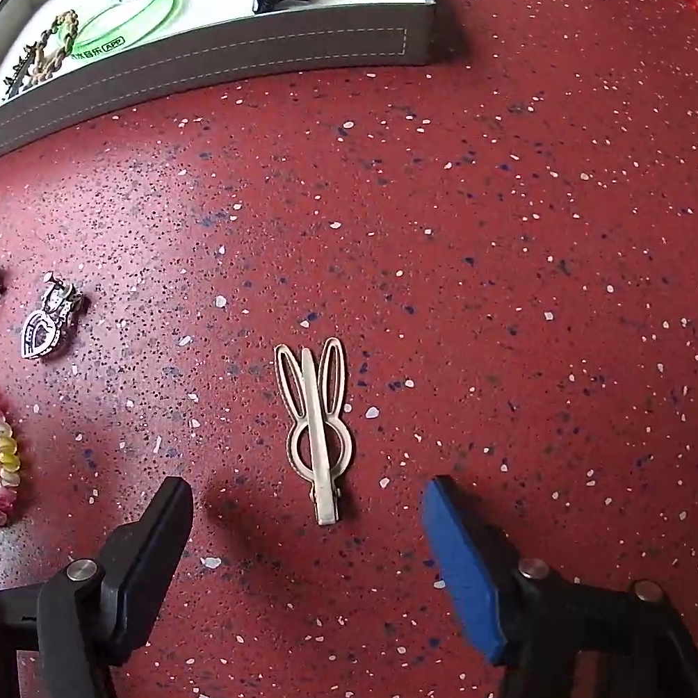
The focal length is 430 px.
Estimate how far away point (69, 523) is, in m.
0.13
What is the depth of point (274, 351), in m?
0.14
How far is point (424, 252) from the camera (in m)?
0.13
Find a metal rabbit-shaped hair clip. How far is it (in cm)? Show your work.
Pixel: (315, 401)
Opposite edges: (308, 348), (332, 523)
Size in pixels = √((332 - 308)² + (523 - 348)²) = 177 px
Actual size ≈ 5.3 cm
Depth = focal length × actual size / size in pixels = 430 × 5.3 / 177 = 12.9 cm
